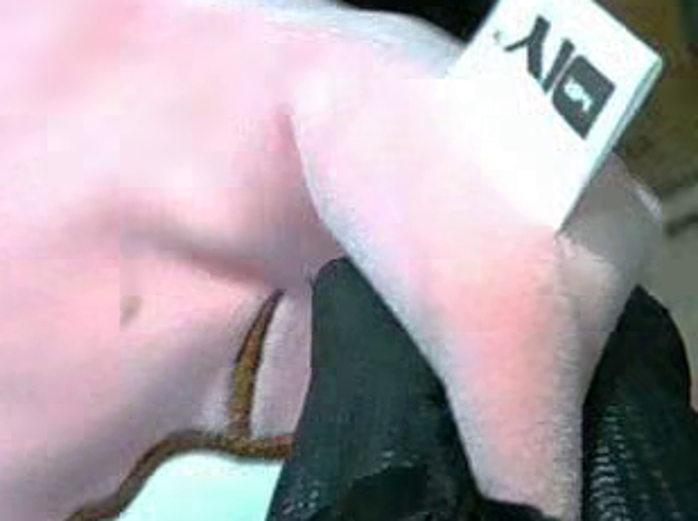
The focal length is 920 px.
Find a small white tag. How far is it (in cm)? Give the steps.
Location: (552, 77)
Edges: (488, 171), (596, 5)
Span in the image = sqrt((596 - 488)^2 + (171 - 5)^2) = 198 px
True span: about 1.6 cm
Distance from the camera = focal length * true span / span in the image = 920 * 1.6 / 198 = 7.4 cm
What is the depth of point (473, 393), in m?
0.06
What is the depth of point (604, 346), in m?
0.07
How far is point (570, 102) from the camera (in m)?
0.07
